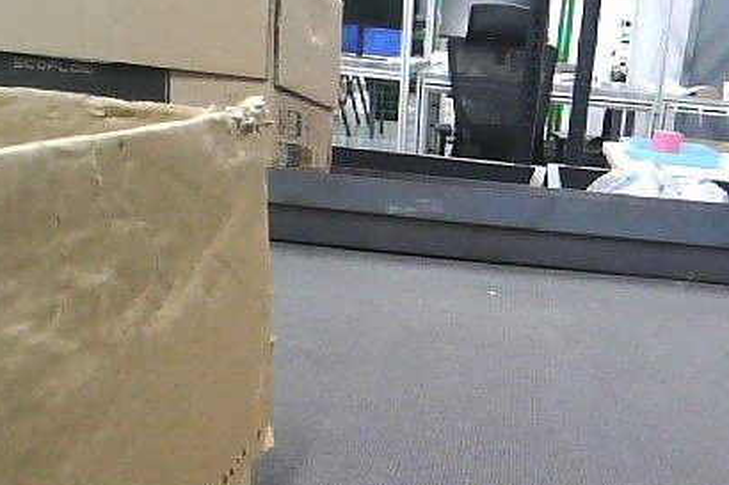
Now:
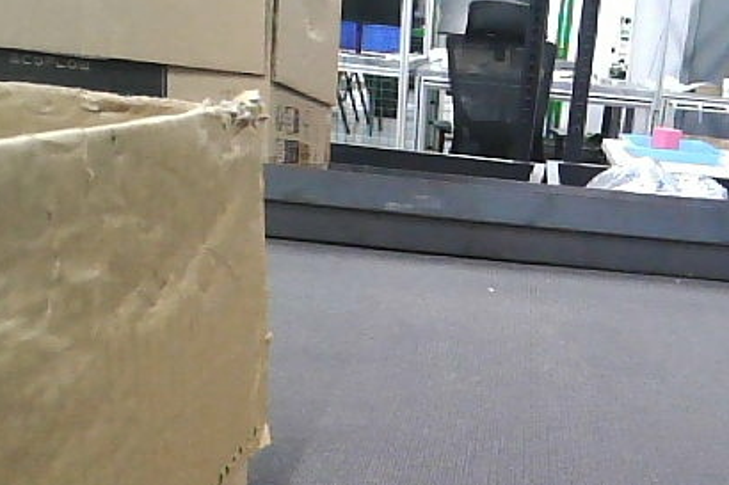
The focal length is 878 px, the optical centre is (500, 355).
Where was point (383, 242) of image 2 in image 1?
[384, 245]
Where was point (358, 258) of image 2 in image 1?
[359, 261]
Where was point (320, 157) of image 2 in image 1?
[322, 160]
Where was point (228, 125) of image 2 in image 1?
[233, 130]
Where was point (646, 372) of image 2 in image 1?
[647, 374]
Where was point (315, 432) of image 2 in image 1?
[318, 434]
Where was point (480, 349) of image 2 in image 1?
[482, 351]
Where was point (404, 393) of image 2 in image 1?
[406, 395]
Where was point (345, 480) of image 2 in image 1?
[348, 482]
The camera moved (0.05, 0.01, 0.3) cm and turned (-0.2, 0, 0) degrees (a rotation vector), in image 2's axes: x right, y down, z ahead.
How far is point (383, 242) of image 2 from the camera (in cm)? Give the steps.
Same point in image 1: (384, 245)
Lens distortion: small
Corrected for the turn = (384, 245) rotated by (0.2, 0, 0) degrees = (384, 242)
Shift in x = 384 - 383 = 1 px, too small to triangulate
Depth by eye ≈ 99.3 cm
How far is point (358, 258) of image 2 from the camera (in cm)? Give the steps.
Same point in image 1: (359, 261)
Lens distortion: small
Corrected for the turn = (359, 261) rotated by (0.2, 0, 0) degrees = (359, 258)
Shift in x = 359 - 358 = 1 px, too small to triangulate
Depth by eye ≈ 94.7 cm
